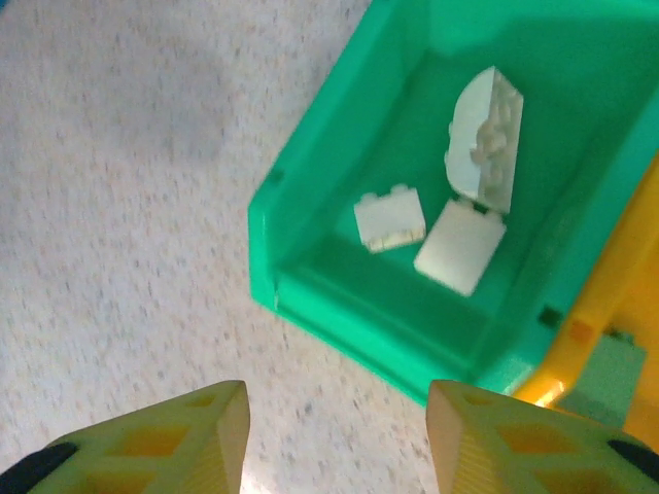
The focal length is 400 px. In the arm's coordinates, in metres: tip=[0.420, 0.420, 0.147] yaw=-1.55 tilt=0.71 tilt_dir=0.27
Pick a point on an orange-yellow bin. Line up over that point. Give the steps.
Orange-yellow bin: at (597, 298)
Going straight down, the gripper lands at: (380, 372)
Gap right in the picture ≈ 0.076 m
Gap up in the picture ≈ 0.025 m
Picture right, in the arm's axes = (cos(yaw), sin(yaw)) = (cos(-1.55), sin(-1.55)) = (0.021, -1.000)
Picture up, in the arm's axes = (-sin(yaw), cos(yaw)) = (1.000, 0.021)
Move = gap right · picture right + gap up · picture up = 0.076 · (0.021, -1.000) + 0.025 · (1.000, 0.021) = (0.027, -0.075) m
Goal = tip + move = (0.420, 0.420) + (0.027, -0.075) = (0.447, 0.345) m
Distance to move = √(0.027² + (-0.075)²) = 0.080 m
Lined up to begin with (within 0.02 m)? 0.080 ≥ 0.02, so no
